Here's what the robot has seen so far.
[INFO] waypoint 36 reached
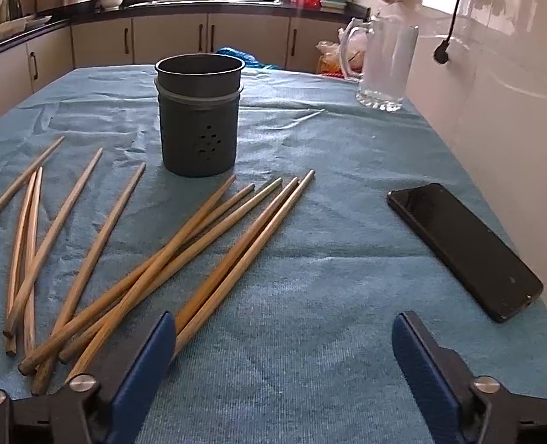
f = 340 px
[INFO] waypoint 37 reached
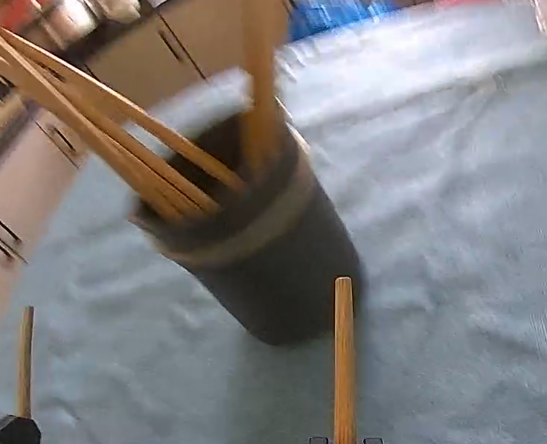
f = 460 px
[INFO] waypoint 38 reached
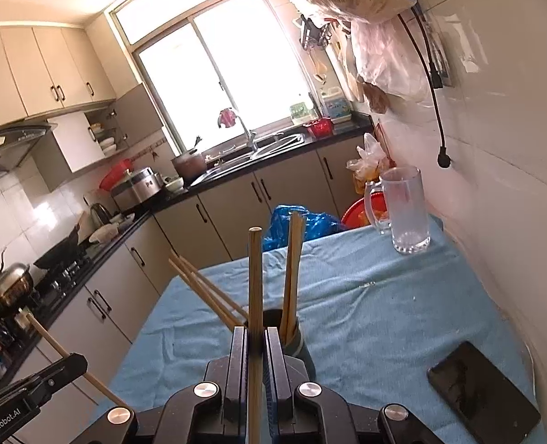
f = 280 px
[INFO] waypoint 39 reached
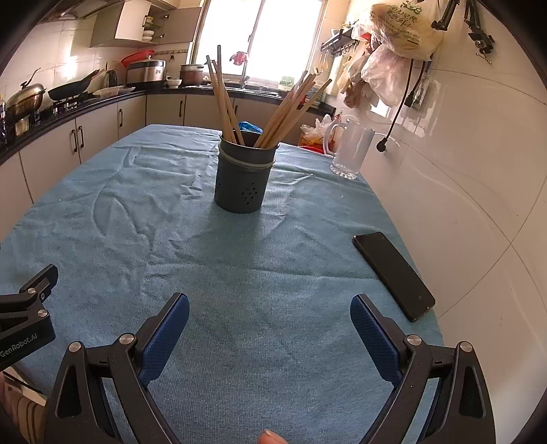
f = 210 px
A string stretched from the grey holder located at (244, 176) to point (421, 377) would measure 262 mm.
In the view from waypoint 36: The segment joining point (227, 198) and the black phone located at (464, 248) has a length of 210 mm.
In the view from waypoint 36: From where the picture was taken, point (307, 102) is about 489 mm away.
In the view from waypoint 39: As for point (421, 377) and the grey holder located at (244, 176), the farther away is the grey holder located at (244, 176).
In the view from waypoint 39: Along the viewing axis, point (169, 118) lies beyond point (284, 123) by 1041 mm.
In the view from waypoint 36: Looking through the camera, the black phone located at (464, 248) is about 255 mm away.
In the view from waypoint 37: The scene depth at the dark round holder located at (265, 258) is 190 mm.
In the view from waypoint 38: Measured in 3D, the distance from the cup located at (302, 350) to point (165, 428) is 279 mm.
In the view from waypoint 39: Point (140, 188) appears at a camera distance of 289 mm.
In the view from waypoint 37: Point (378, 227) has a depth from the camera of 263 mm.
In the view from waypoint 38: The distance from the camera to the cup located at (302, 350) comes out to 306 mm.
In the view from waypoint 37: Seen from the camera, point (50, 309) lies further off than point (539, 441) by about 261 mm.
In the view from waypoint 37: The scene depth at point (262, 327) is 223 mm.
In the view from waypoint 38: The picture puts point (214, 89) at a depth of 1947 mm.
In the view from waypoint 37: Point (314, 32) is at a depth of 857 mm.
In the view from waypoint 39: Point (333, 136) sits 1194 mm from the camera.
